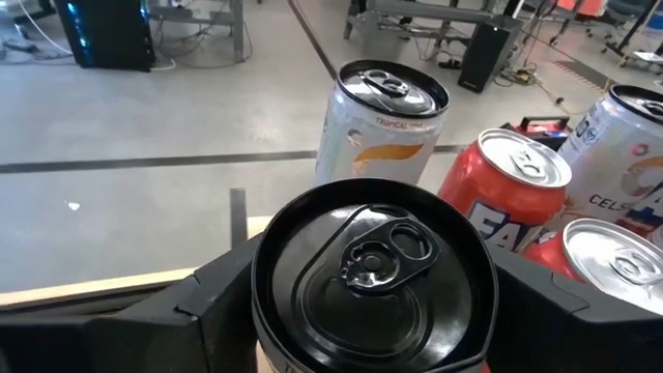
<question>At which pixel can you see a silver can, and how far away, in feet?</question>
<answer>378,124, 0.5 feet</answer>
